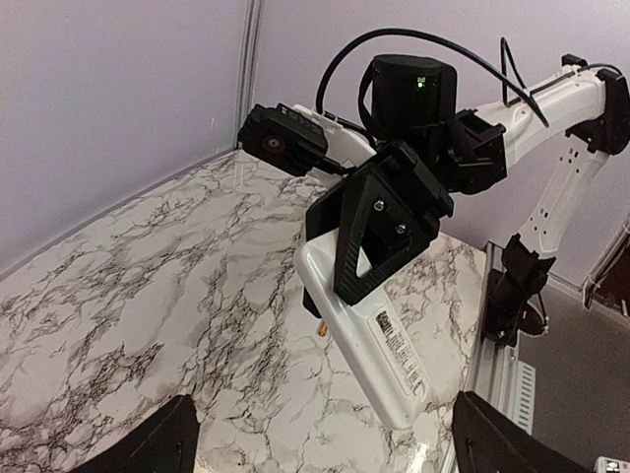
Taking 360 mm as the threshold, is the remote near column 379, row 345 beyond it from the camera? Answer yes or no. no
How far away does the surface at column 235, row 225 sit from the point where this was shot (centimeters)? Approximately 61.9 cm.
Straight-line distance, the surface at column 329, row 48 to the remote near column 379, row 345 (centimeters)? Around 72.3 cm, point to point.
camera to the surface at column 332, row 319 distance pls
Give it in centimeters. The surface at column 332, row 319 sits about 18.1 cm away.
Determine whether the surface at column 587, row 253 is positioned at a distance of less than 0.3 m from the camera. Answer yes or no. no
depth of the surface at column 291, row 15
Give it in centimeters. The depth is 68.3 cm.
